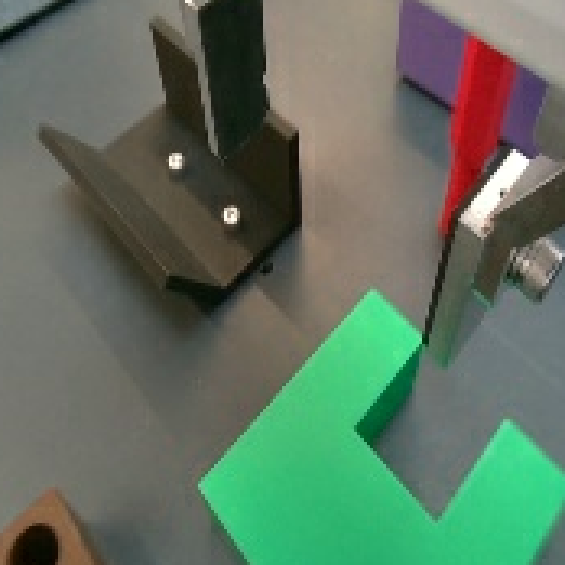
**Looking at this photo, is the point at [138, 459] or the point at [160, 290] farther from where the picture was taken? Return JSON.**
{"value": "point at [160, 290]"}

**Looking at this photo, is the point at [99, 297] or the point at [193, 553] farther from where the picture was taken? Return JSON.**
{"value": "point at [99, 297]"}

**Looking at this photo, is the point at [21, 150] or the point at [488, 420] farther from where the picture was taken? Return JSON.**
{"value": "point at [21, 150]"}

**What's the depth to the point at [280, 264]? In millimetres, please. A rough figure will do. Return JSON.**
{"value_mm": 277}

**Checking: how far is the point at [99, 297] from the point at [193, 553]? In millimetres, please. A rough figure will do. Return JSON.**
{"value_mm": 121}

